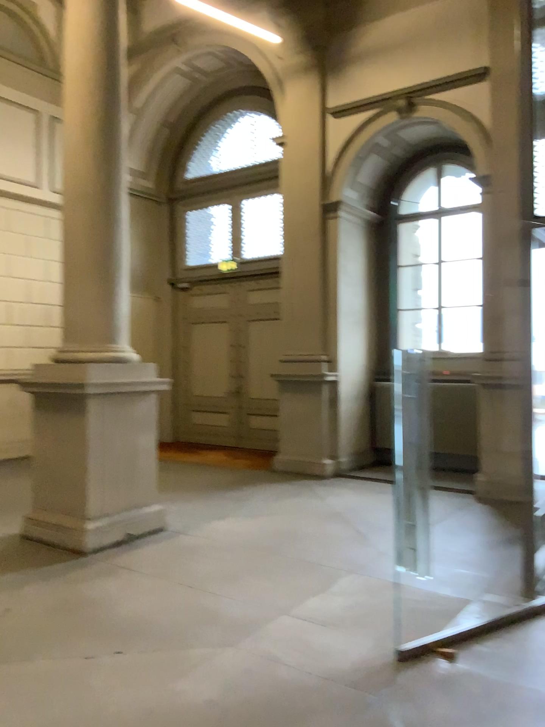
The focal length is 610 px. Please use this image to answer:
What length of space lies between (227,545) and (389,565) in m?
1.23

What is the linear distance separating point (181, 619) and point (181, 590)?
0.41 metres

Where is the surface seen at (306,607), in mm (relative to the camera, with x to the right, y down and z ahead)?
(193, 1447, 3580)

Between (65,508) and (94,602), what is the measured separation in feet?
4.16

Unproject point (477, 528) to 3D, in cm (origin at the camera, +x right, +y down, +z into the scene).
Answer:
(167, 137, 500)

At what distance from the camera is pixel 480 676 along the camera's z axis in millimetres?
2836

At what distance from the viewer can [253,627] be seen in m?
3.32

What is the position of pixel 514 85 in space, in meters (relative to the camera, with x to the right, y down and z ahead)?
(1.48, -1.70, 3.76)

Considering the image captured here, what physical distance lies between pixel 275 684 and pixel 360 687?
0.38 meters

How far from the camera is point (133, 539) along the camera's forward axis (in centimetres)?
487

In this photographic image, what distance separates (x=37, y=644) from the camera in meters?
3.14

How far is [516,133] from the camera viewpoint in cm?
375

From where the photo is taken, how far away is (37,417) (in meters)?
5.00

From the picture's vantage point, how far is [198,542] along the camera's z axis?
15.7ft

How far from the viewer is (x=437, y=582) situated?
12.9 feet

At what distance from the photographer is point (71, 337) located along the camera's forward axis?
16.2ft
